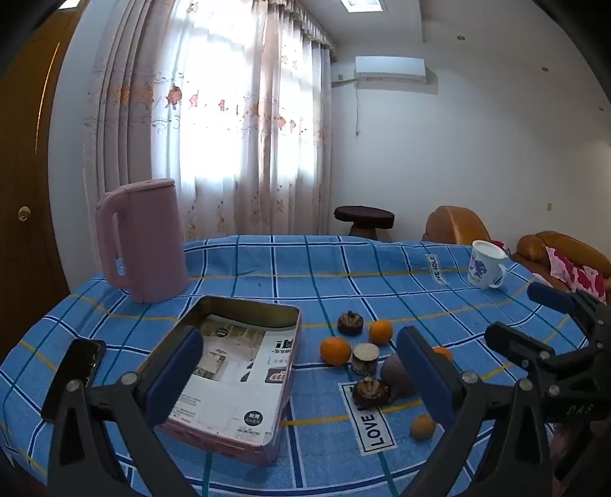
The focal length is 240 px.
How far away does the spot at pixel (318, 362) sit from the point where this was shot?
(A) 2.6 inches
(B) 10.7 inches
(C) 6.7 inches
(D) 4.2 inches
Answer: B
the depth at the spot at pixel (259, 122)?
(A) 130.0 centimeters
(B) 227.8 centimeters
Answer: A
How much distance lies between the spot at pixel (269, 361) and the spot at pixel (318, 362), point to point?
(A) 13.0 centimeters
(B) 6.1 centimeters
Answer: B
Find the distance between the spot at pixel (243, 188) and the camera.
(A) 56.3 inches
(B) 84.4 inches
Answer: A
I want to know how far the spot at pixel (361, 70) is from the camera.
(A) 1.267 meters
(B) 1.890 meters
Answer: B
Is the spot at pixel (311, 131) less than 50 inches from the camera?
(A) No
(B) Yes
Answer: A
